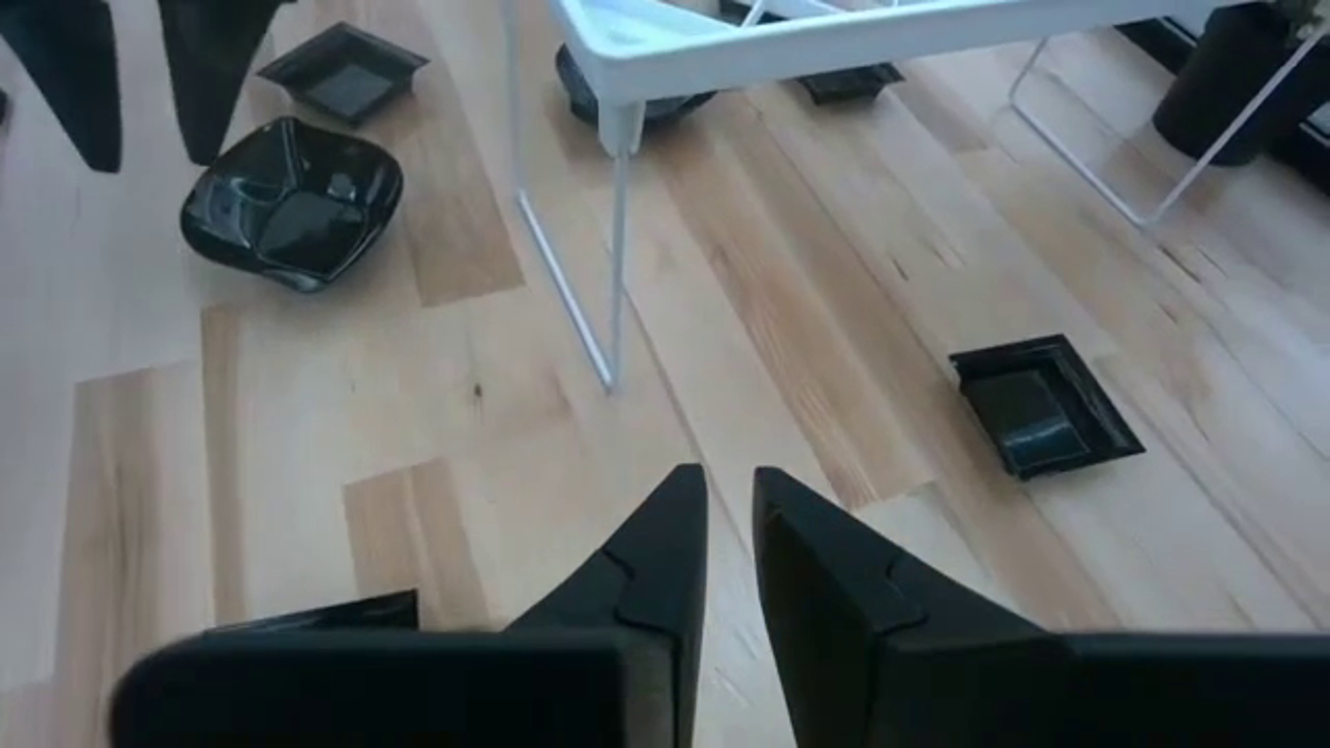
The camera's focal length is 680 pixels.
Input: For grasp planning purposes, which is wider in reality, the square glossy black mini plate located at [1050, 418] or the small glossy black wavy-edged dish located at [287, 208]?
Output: small glossy black wavy-edged dish
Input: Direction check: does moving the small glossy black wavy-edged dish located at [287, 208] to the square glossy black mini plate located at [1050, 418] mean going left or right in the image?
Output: right
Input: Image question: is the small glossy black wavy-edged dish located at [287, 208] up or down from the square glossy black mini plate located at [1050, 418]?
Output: up
